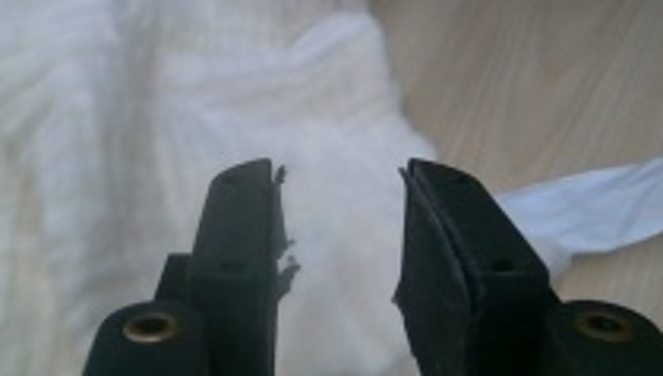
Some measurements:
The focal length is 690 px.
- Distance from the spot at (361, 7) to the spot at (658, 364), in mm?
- about 179 mm
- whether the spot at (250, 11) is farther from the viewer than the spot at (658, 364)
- yes
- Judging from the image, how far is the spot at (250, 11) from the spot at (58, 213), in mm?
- about 90 mm
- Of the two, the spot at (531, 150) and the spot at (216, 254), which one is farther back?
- the spot at (531, 150)
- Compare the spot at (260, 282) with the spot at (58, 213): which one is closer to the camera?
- the spot at (260, 282)
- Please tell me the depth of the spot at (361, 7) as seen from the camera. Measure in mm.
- about 228 mm
